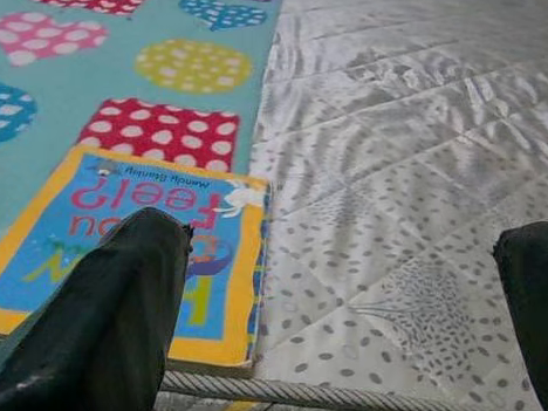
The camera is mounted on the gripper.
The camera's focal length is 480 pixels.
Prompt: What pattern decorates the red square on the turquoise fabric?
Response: White polka dots

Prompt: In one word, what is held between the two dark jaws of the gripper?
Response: Nothing

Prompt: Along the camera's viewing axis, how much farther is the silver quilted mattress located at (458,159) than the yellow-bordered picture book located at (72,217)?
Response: About 6.1 inches.

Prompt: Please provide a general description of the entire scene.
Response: A colourful book with a yellow border lies at the left, partly over a turquoise fabric decorated with bright shapes. To the right is a shiny, silvery-white quilted surface printed with small grey leaf-like marks. Two dark gripper jaws are visible at the lower left and right, with a twisted cable running along the bottom.

